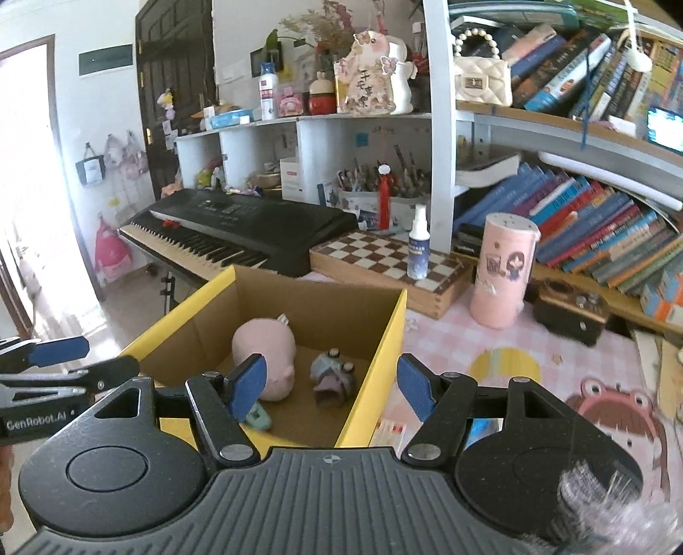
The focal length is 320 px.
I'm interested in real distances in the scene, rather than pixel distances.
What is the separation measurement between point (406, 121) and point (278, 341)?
735 millimetres

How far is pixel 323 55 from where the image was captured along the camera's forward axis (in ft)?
2.478

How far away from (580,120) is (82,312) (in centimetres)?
286.2

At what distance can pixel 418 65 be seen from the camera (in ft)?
1.573

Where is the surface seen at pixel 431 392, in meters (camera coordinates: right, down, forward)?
(0.033, 0.035, 0.095)

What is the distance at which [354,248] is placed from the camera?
61.2 cm

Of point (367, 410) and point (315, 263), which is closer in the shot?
point (367, 410)

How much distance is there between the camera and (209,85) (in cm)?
126.0

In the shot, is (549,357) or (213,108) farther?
(213,108)

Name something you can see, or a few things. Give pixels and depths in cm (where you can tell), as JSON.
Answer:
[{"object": "pig", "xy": [267, 348]}, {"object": "pink cylinder", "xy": [504, 273], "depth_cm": 39.8}, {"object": "spray bottle", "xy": [417, 243], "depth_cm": 46.5}, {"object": "figurine", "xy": [335, 376], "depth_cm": 33.9}, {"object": "dark wooden box", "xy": [572, 310], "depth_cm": 37.9}, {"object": "chessboard", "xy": [384, 261], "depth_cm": 55.9}]

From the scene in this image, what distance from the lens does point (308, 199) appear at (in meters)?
0.862

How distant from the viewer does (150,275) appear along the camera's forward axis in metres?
2.296

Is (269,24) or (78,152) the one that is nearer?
(269,24)

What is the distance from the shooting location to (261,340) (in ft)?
1.167

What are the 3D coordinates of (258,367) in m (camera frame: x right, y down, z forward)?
(-0.029, 0.033, 0.121)

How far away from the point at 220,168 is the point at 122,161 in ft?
4.719

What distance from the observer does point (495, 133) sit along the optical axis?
633 millimetres

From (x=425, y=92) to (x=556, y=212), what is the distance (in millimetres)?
343
